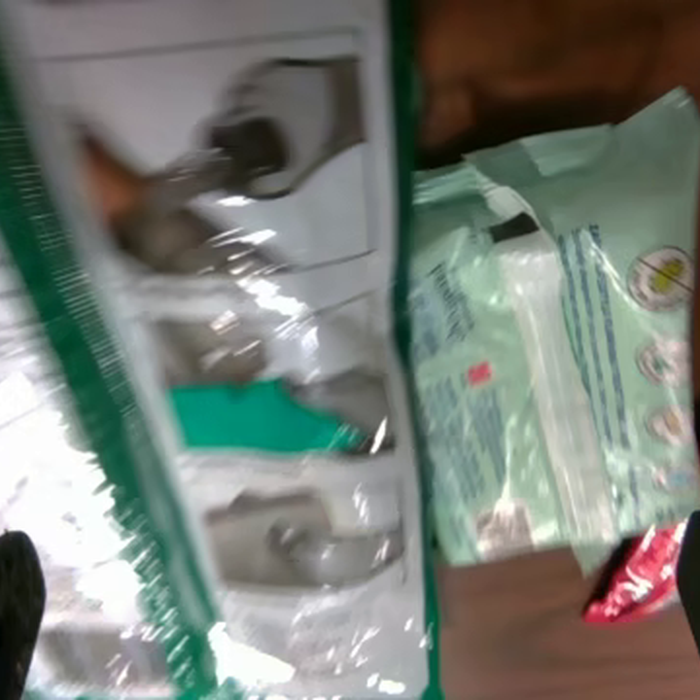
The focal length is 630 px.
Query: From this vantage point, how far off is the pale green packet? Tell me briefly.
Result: Seen from the camera, the pale green packet lies at a depth of 0.126 meters.
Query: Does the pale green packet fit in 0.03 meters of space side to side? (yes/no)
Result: No
